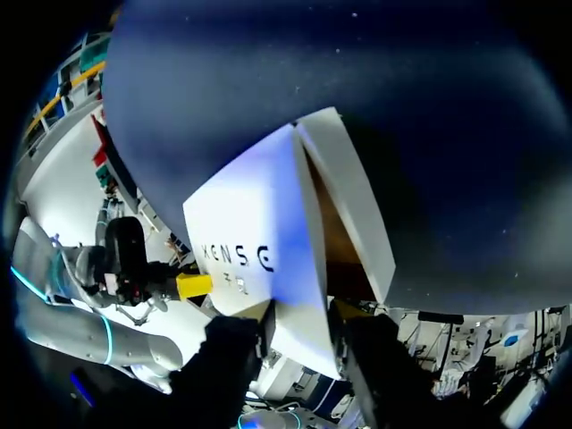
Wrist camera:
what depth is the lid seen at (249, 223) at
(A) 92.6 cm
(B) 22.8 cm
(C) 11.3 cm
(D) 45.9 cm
C
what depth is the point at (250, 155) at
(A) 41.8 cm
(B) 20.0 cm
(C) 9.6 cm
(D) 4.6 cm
C
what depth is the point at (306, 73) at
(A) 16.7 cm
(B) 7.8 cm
B
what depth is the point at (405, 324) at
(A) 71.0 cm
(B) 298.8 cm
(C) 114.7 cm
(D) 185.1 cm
D
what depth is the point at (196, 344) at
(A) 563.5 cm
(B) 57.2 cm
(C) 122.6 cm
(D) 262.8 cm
D
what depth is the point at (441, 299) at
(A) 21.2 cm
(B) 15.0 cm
B
